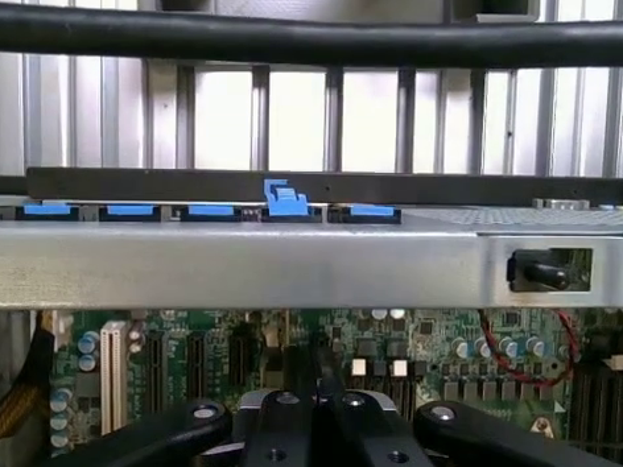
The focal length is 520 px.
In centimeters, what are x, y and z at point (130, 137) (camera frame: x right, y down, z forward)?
(-9.5, -5.0, 26.4)

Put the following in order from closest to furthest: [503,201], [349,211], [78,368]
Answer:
[349,211]
[78,368]
[503,201]

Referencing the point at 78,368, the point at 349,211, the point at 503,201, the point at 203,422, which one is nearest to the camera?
the point at 203,422

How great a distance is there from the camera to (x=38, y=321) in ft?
0.714

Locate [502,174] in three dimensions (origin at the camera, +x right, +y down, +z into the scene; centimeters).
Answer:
(9.9, -3.1, 28.0)

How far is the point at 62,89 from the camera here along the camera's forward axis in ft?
0.842

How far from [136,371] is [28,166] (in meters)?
0.120

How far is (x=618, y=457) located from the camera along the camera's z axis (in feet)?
0.977

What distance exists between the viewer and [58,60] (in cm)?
25.5

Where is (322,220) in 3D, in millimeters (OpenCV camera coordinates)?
(3, -3, 132)

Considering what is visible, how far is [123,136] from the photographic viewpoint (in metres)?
0.263

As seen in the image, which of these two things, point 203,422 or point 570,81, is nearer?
point 203,422

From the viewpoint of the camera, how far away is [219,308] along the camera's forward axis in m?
0.108

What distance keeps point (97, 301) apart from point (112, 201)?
6.34 inches

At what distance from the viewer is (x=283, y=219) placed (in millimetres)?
129

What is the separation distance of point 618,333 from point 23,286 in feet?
0.973

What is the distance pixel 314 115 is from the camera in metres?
0.279

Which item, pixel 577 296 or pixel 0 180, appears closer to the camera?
pixel 577 296

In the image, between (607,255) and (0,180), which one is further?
(0,180)

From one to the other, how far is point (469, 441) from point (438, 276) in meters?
0.033

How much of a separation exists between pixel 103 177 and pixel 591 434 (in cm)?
29.3

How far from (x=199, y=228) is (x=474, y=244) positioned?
0.059 metres

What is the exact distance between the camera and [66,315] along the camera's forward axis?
0.779 ft
